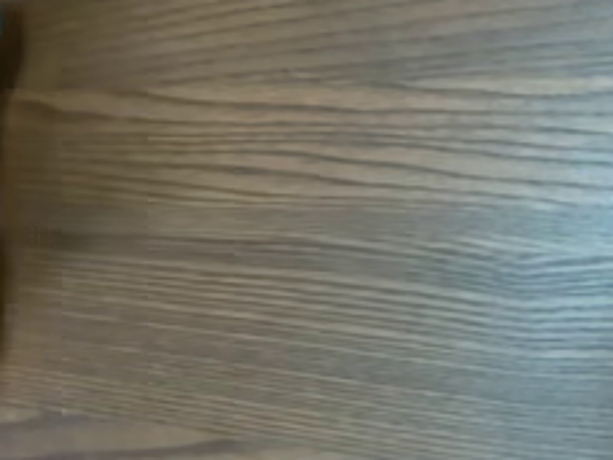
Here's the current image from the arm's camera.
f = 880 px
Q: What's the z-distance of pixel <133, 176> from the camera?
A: Around 44.4 centimeters
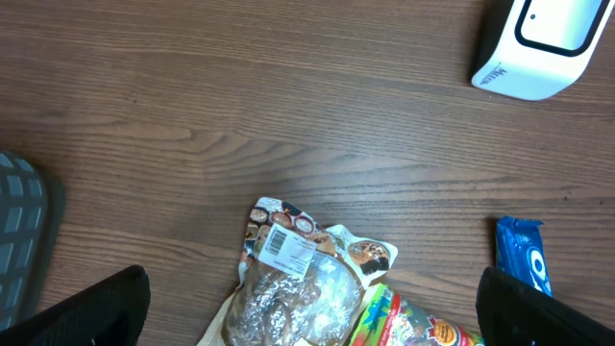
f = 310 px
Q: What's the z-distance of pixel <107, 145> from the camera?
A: Around 34.9 centimeters
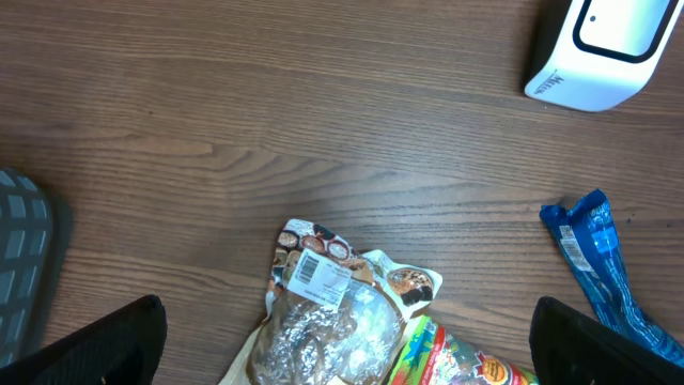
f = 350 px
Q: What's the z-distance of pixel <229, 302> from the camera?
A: Around 33.7 centimeters
